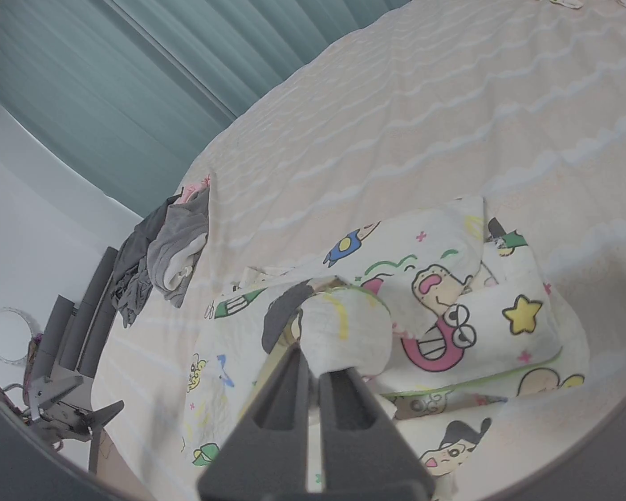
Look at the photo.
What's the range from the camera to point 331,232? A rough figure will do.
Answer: approximately 254 mm
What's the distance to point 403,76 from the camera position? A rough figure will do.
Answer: approximately 318 mm
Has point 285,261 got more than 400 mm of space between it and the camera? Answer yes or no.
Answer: no
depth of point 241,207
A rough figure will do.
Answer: approximately 443 mm
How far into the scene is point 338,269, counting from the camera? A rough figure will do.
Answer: approximately 180 mm
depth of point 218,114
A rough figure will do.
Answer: approximately 1306 mm
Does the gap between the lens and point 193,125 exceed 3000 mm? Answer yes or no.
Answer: no
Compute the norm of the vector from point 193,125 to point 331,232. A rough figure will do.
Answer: approximately 1640 mm
